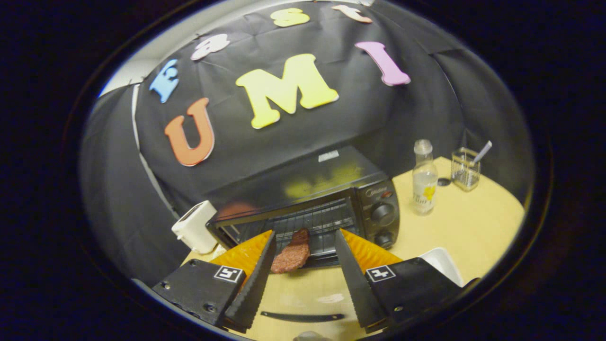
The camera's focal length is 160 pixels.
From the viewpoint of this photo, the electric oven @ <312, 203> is 0.204 metres away.
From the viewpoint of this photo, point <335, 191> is 0.199 metres away.
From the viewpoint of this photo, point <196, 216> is 0.440 metres away.
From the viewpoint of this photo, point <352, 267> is 0.080 metres away.
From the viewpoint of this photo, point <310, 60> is 0.452 metres away.
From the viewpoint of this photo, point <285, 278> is 0.258 metres away.
